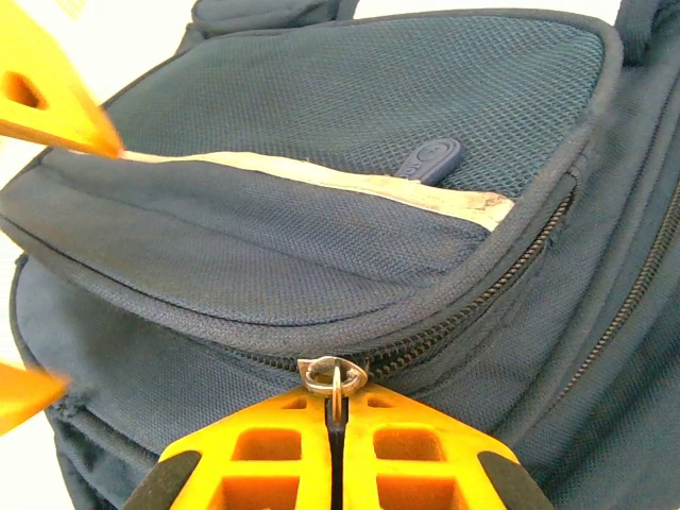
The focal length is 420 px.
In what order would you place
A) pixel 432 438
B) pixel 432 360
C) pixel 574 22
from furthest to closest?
1. pixel 574 22
2. pixel 432 360
3. pixel 432 438

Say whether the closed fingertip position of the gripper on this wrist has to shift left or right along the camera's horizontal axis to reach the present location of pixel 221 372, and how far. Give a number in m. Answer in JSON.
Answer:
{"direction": "left", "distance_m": 0.033}

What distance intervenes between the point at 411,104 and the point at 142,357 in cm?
12.0

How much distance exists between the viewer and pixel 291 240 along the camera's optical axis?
0.103 meters

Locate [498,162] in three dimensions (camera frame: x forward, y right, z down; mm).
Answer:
(102, 39, -22)

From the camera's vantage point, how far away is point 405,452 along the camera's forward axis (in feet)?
0.241

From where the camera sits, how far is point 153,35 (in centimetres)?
45.8

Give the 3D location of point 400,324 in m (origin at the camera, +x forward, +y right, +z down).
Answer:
(0.079, 0.012, 0.014)

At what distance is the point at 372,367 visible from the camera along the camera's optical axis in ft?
0.292

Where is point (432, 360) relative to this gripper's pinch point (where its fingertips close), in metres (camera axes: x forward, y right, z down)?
(0.001, 0.021, -0.009)

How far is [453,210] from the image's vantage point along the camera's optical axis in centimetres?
9.4

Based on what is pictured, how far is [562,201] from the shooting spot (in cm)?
9.3

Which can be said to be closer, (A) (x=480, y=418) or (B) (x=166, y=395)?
(A) (x=480, y=418)

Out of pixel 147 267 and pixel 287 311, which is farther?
pixel 147 267

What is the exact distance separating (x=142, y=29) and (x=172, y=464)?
53.9 centimetres

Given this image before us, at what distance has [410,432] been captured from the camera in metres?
0.072

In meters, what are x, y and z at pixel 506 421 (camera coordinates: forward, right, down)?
(0.100, 0.041, 0.041)

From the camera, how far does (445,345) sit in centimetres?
9.4

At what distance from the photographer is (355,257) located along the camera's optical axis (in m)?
0.092

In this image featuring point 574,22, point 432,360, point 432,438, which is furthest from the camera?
point 574,22

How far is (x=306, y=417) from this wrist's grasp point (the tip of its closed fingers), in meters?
0.021

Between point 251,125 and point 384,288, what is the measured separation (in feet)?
0.327

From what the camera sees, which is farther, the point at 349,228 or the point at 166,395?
the point at 166,395

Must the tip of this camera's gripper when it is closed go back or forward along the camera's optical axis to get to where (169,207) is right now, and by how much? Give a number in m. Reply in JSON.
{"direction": "forward", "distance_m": 0.036}

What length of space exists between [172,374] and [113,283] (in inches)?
1.39

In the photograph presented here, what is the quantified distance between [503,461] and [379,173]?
0.255ft

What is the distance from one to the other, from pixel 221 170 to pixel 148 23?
1.495 feet
